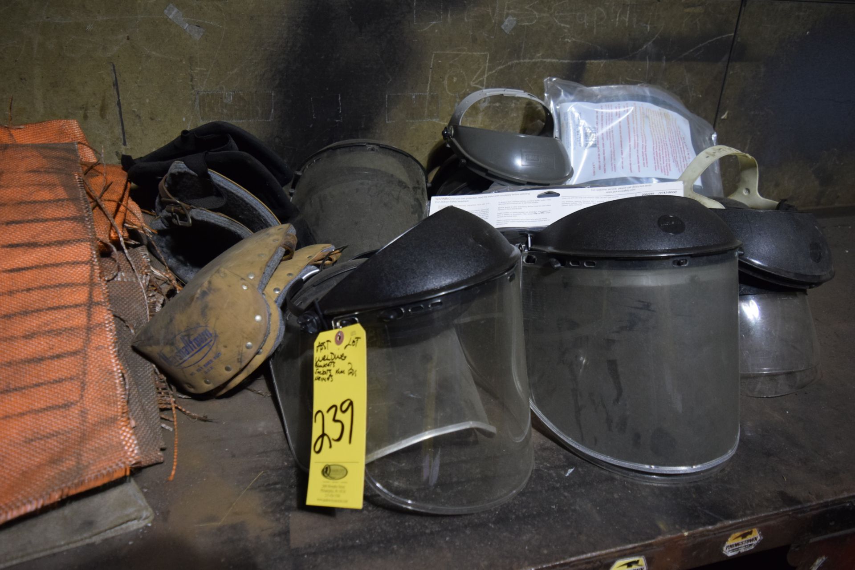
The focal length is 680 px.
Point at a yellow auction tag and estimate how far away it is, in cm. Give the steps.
Position in the image: (339, 419)
Edges: (335, 505), (342, 329)
Size in the image = √((342 - 335)² + (505 - 329)²) = 176 px
Physical size ≈ 14.6 cm
Depth = focal length · physical size / size in the image = 680 · 14.6 / 176 = 56.4 cm
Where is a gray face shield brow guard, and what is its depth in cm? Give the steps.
Position in the image: (509, 147)
Edges: (449, 121), (572, 172)
Size in the image = √((572 - 449)² + (172 - 121)²) = 133 px
Physical size ≈ 18.3 cm
Depth = focal length · physical size / size in the image = 680 · 18.3 / 133 = 93.6 cm
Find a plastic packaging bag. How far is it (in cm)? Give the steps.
Position in the image: (629, 134)
Edges: (551, 110), (716, 163)
Size in the image = √((716 - 551)² + (163 - 110)²) = 173 px
Physical size ≈ 27.3 cm
Depth = focal length · physical size / size in the image = 680 · 27.3 / 173 = 107.3 cm
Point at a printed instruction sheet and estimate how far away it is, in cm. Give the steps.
Position in the image: (544, 203)
Edges: (429, 213), (682, 189)
Size in the image = √((682 - 429)² + (213 - 189)²) = 254 px
Physical size ≈ 30.4 cm
Depth = focal length · physical size / size in the image = 680 · 30.4 / 254 = 81.4 cm
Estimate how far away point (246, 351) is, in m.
0.668
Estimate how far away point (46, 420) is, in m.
0.590
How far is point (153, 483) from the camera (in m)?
0.630
